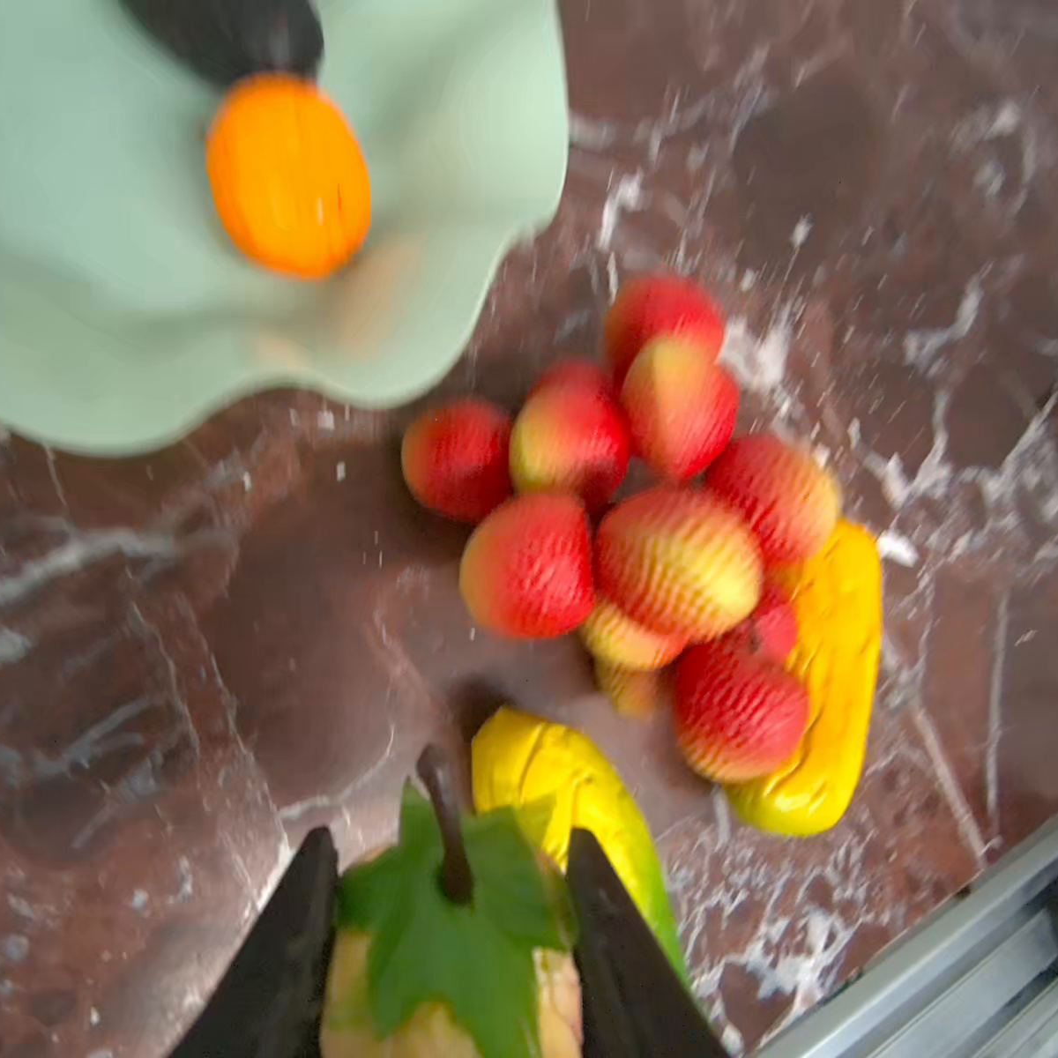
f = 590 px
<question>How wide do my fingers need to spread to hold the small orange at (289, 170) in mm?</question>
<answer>45 mm</answer>
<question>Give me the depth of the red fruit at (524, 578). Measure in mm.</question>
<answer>152 mm</answer>
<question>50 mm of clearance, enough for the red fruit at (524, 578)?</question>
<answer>yep</answer>
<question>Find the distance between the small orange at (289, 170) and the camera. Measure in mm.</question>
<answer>167 mm</answer>
